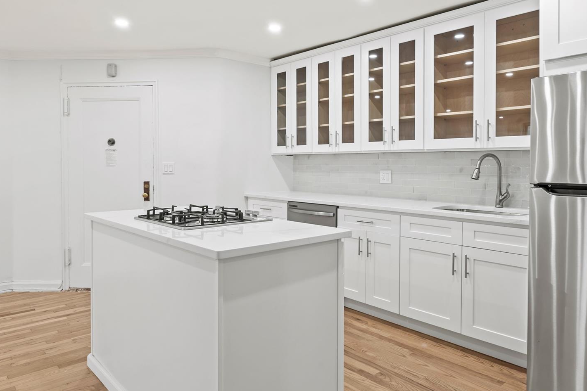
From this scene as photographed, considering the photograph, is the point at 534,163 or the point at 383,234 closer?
the point at 534,163

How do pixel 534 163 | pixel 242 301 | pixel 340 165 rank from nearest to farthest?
pixel 242 301 < pixel 534 163 < pixel 340 165

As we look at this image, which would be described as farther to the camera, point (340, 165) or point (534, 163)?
point (340, 165)

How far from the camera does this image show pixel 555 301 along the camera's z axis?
2.02 meters

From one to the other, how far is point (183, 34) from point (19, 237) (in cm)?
274

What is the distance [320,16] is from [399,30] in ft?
2.18

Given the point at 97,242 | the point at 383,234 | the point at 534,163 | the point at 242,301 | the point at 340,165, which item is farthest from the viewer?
the point at 340,165

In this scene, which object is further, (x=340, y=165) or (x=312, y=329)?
(x=340, y=165)

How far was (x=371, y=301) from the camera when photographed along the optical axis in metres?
3.37

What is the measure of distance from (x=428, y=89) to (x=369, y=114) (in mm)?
630

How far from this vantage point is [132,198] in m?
4.49

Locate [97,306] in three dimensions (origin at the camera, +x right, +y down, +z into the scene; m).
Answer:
(-1.18, 0.66, 2.67)

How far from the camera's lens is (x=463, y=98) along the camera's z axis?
3.04 m

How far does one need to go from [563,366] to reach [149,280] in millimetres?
2038

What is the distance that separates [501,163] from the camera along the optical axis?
3.06 metres

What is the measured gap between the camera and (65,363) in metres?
2.83

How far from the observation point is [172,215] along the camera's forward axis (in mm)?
2276

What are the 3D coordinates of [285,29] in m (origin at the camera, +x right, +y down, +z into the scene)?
(-0.06, -1.47, 3.63)

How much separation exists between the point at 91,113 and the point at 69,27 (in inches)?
40.6

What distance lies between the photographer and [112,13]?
3.29 metres

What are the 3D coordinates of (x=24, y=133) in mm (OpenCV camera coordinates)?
(-2760, -656, 4490)

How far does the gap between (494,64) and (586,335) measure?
1.78 metres

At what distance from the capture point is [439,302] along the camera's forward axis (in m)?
2.89
